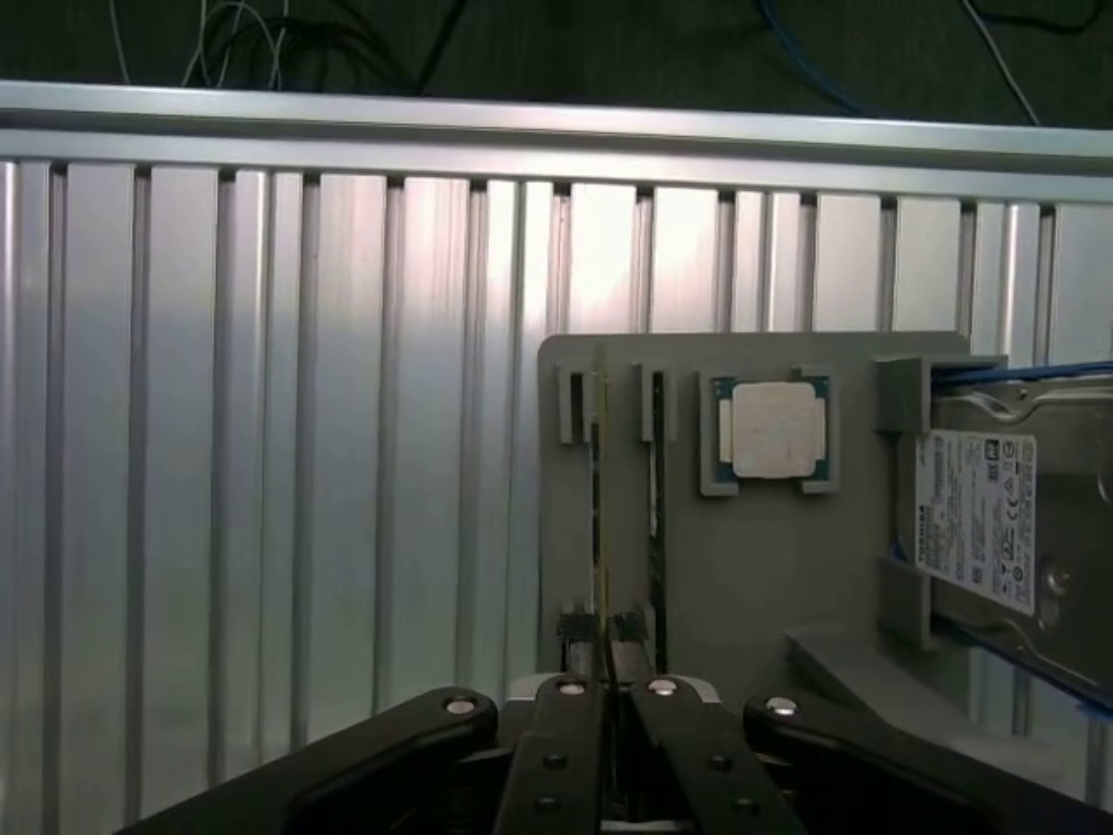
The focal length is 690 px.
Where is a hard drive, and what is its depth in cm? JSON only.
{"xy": [1026, 522], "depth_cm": 23.3}
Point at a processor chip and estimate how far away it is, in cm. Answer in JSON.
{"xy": [776, 428], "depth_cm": 31.0}
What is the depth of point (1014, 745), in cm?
19.8
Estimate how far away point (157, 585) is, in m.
0.326
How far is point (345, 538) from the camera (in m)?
0.328
